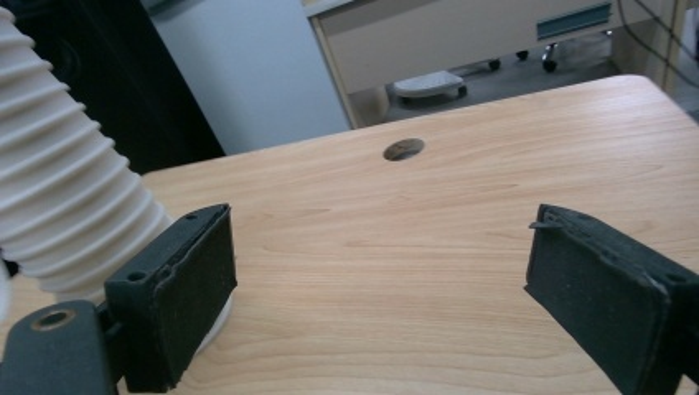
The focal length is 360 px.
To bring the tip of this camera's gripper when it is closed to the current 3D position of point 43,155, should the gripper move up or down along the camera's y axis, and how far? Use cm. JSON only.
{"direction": "up", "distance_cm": 2.9}

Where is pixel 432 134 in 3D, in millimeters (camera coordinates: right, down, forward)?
(100, -75, 425)

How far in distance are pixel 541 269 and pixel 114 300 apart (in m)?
0.094

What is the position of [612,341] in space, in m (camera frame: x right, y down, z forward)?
(0.051, 0.028, 0.069)

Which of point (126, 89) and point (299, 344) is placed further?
point (126, 89)

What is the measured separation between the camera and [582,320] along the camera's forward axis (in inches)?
3.02

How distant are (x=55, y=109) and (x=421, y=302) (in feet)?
0.804

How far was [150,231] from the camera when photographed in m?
0.238

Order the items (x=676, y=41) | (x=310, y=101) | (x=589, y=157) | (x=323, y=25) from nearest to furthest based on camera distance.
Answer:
(x=589, y=157)
(x=676, y=41)
(x=323, y=25)
(x=310, y=101)

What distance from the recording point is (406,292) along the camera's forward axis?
9.79 inches

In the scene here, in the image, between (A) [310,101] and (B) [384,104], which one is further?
(B) [384,104]

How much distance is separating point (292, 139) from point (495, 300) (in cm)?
170.5

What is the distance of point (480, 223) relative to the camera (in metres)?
0.278

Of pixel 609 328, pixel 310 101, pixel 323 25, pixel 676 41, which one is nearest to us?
pixel 609 328

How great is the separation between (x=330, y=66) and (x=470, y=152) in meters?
1.300

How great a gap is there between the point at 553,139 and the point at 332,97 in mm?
1384

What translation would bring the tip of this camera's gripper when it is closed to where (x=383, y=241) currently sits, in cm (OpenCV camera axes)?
(2.0, 3.0, 18.7)

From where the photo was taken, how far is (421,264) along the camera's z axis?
0.264 meters

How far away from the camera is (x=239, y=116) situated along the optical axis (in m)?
1.842

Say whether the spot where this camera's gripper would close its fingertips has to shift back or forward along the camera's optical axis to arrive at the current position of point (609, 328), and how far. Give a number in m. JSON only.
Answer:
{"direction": "back", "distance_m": 0.043}

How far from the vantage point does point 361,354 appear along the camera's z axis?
221 millimetres

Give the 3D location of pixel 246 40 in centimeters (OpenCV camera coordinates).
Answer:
(-45.0, -69.1, 157.0)

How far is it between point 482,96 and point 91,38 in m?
1.656

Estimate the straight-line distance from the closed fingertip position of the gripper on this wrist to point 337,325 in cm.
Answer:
15.7

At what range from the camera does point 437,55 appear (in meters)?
1.408

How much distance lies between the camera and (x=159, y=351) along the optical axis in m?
0.064

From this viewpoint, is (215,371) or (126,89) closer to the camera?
(215,371)
